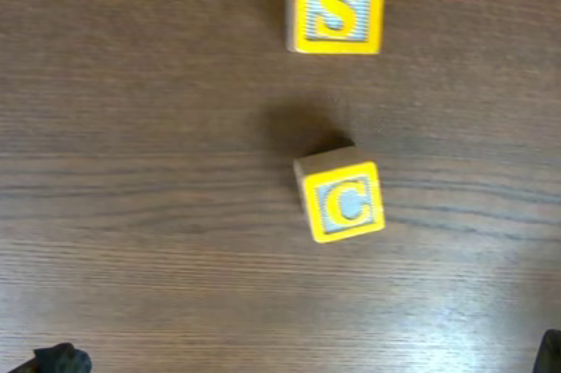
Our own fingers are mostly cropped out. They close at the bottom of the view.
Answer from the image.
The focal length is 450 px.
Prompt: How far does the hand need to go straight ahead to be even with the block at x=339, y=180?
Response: about 94 mm

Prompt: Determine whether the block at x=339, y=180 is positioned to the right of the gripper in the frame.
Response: yes

